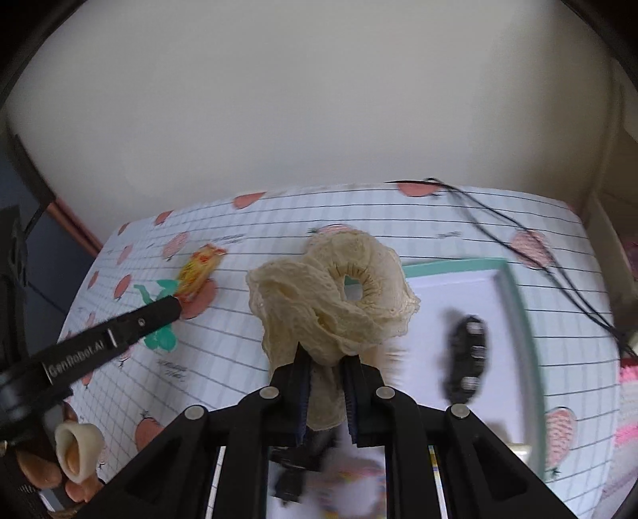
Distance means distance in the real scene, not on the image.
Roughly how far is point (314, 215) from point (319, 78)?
0.21 m

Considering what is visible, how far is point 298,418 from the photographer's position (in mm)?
69

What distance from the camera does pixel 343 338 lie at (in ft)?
0.32

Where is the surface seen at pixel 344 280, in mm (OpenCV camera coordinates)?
(10, 0, 118)

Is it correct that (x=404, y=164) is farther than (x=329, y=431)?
Yes

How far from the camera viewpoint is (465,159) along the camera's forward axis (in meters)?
0.30

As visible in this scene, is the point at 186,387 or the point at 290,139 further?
the point at 290,139

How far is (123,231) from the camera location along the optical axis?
60.2 cm

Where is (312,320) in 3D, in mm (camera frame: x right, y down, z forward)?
(-4, 16, 99)

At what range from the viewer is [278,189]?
405 millimetres

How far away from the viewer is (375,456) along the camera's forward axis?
0.16 m

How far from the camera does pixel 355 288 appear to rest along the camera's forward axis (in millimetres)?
119

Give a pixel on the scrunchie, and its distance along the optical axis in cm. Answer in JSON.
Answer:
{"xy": [331, 296], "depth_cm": 10.2}

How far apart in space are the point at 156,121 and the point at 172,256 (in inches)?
12.46

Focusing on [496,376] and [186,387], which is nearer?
[496,376]

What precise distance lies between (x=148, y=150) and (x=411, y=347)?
675mm

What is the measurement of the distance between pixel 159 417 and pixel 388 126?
51.1cm

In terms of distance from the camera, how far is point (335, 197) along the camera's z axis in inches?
13.67
